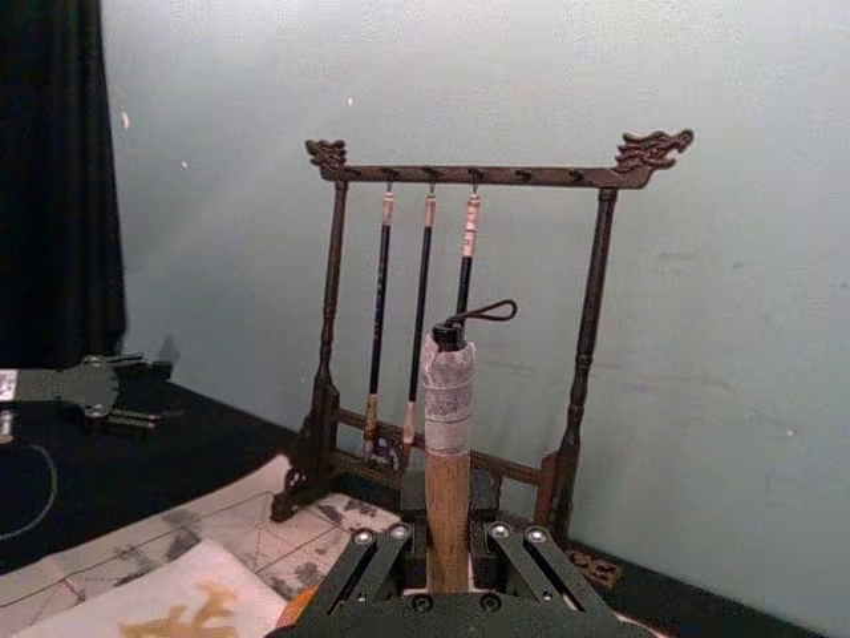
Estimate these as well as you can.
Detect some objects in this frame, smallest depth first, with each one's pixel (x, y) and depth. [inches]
1. orange object: [288, 617]; 14.1 in
2. white paper sheet: [206, 588]; 15.7 in
3. white grid mat: [294, 556]; 17.9 in
4. dark wooden brush rack: [318, 467]; 20.9 in
5. black curtain: [61, 283]; 36.5 in

